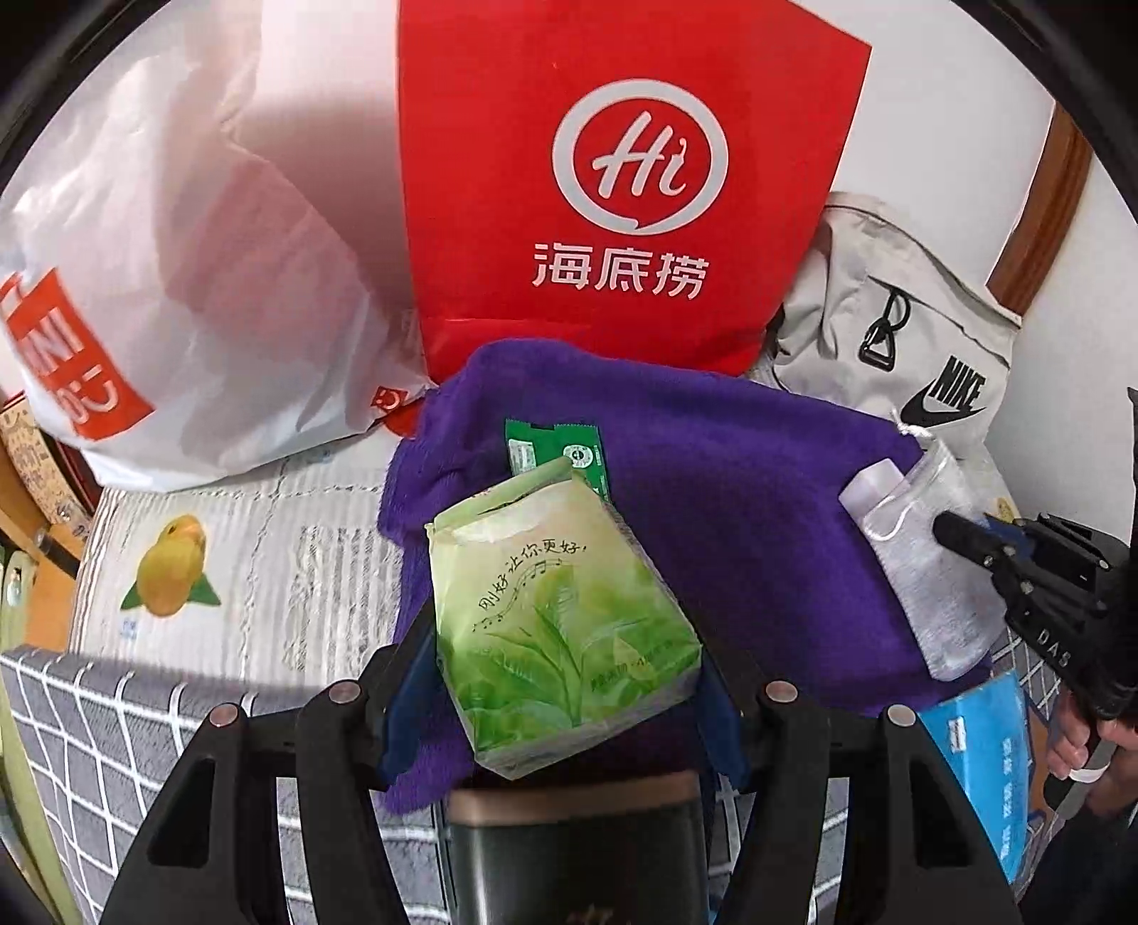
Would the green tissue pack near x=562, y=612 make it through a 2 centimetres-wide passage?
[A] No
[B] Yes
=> [A]
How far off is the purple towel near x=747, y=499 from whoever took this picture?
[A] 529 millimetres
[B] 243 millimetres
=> [B]
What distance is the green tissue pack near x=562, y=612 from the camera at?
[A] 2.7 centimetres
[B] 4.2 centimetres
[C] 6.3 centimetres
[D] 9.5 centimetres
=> [D]
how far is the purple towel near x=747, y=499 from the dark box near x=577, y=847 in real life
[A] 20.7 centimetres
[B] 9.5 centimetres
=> [A]
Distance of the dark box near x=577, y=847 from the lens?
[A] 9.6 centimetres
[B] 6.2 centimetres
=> [A]
